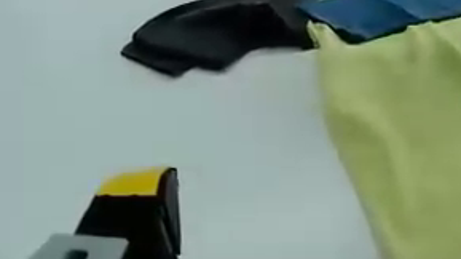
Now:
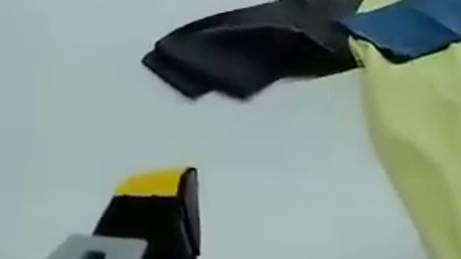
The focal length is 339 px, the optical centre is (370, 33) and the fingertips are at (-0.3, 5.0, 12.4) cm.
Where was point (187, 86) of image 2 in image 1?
[167, 66]
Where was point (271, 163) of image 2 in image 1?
[235, 136]
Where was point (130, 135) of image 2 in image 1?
[110, 117]
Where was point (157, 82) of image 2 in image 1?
[135, 69]
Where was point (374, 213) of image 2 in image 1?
[320, 183]
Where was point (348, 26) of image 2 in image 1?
[308, 11]
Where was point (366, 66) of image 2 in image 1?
[321, 46]
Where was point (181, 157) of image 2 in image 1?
[158, 145]
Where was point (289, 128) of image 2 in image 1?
[251, 104]
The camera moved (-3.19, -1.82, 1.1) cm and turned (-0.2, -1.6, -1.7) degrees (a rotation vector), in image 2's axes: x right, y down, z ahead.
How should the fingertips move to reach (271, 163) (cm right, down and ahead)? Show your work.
In image 1: (235, 136)
Lens distortion: too large to triangulate
Depth by eye ≈ 21.2 cm
Right of the camera ≈ -6.7 cm
Down from the camera ≈ 8.9 cm
Offset = (right, down, depth) - fingertips = (-6.7, 8.9, 21.2) - (-0.3, 5.0, 12.4) = (-6.4, 3.9, 8.8) cm
Would the fingertips close on that exact spot? no
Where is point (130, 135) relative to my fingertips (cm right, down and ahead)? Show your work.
In image 1: (110, 117)
Lens distortion: too large to triangulate
Depth by eye ≈ 20.5 cm
Right of the camera ≈ -18.7 cm
Down from the camera ≈ 7.9 cm
Offset = (right, down, depth) - fingertips = (-18.7, 7.9, 20.5) - (-0.3, 5.0, 12.4) = (-18.4, 2.9, 8.1) cm
Would the fingertips close on that exact spot? no
